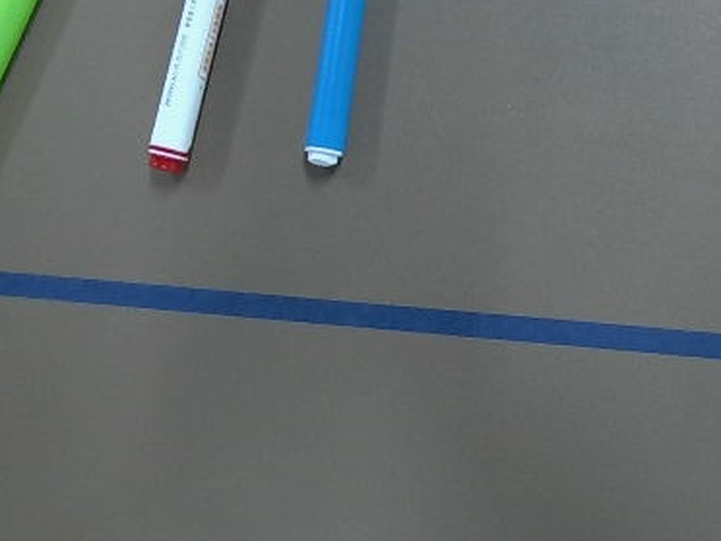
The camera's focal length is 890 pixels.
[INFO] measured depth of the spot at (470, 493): 0.353 m
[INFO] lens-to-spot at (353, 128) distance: 0.362 m
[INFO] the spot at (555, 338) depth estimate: 0.346 m
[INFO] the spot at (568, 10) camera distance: 0.344 m
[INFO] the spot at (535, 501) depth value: 0.348 m
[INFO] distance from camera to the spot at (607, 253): 0.342 m
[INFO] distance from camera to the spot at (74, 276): 0.386 m
